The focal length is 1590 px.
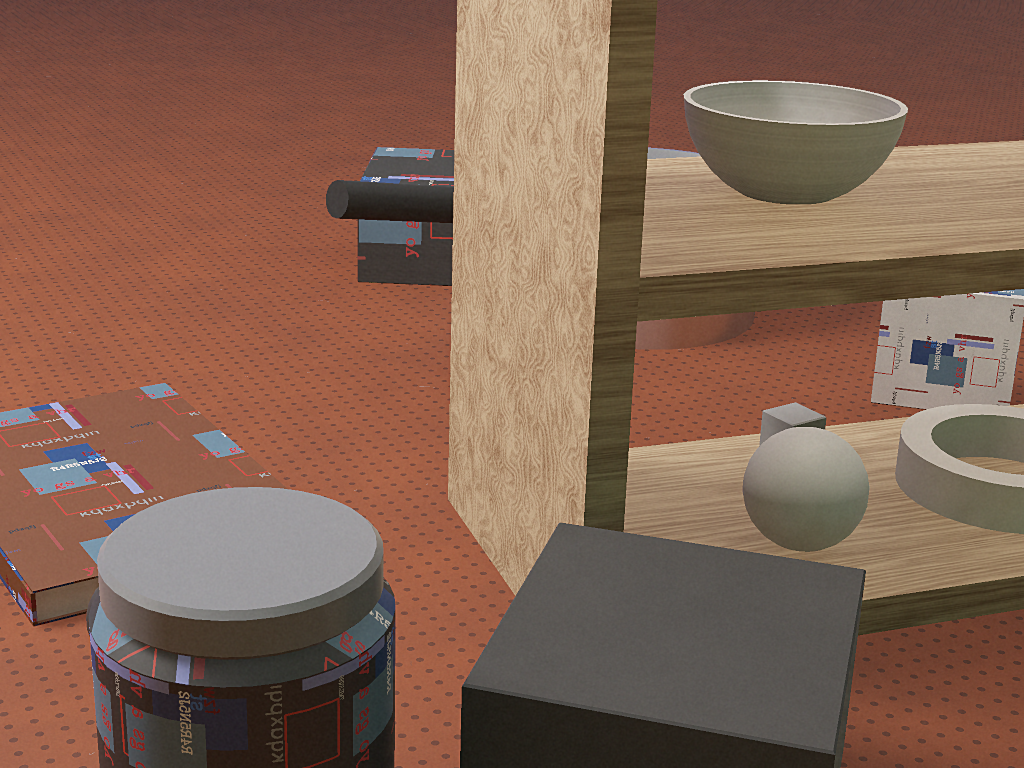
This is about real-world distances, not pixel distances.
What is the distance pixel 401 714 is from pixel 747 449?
0.286 meters

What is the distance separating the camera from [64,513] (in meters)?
0.740

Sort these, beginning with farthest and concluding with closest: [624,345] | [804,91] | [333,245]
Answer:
1. [333,245]
2. [804,91]
3. [624,345]

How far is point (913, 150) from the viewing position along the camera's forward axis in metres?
0.812

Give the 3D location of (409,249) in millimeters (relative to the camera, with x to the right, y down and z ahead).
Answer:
(-73, -96, 1127)

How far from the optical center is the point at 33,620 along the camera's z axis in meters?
0.675

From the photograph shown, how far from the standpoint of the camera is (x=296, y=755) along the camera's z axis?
0.432 meters

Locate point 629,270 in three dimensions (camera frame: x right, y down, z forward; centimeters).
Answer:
(4.4, -4.2, 59.0)

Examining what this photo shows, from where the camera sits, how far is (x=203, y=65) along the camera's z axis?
191.9cm

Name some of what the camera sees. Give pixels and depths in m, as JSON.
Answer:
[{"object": "ball", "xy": [805, 489], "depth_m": 0.694}]

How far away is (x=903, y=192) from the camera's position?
72.8 centimetres

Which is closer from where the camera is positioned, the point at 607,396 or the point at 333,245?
the point at 607,396

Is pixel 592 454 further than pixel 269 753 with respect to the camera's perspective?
Yes

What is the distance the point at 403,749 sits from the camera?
1.969 feet

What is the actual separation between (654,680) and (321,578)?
0.415ft

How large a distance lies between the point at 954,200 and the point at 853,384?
0.273m

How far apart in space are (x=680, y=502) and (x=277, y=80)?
3.946 ft

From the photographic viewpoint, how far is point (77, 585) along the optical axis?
68.3 centimetres
